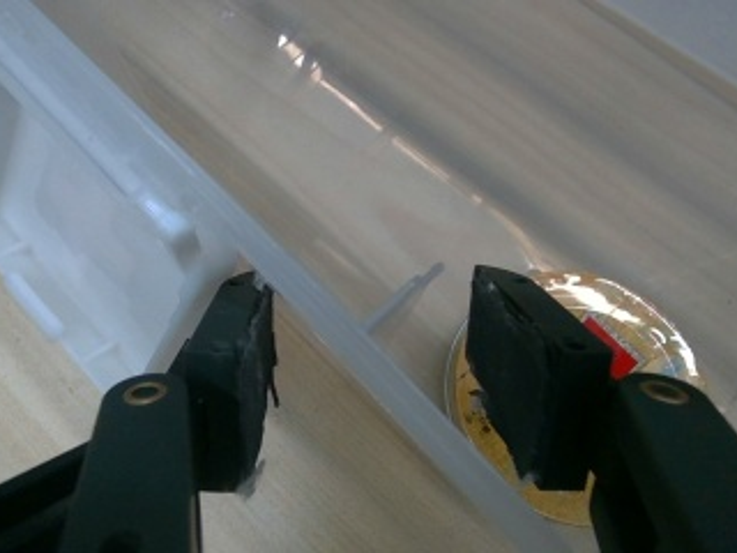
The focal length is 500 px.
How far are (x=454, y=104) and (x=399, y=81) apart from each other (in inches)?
0.92

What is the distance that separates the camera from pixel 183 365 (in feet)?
0.228

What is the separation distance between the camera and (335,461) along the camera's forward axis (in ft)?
0.521

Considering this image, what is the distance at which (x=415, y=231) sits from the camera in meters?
0.181

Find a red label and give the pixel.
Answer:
[616, 355]

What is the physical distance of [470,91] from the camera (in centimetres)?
19.8

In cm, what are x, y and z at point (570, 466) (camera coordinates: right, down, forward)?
(2.9, 2.8, 7.6)

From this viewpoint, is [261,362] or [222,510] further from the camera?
[222,510]

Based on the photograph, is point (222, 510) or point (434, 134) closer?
point (222, 510)

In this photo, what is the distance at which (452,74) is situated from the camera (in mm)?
199

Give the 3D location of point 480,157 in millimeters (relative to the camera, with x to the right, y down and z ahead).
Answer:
(41, -44, 190)

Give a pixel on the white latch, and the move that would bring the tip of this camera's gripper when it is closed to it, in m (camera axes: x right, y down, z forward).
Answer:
[58, 243], offset (-0.109, -0.018, 0.055)

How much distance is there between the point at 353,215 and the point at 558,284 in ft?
0.240

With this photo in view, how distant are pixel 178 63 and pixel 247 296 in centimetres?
14.8

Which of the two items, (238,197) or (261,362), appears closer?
(261,362)

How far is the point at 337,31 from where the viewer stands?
20.2 centimetres

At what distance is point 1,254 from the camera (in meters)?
0.167

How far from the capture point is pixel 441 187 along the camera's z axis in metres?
0.186

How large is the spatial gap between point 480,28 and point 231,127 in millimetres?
108
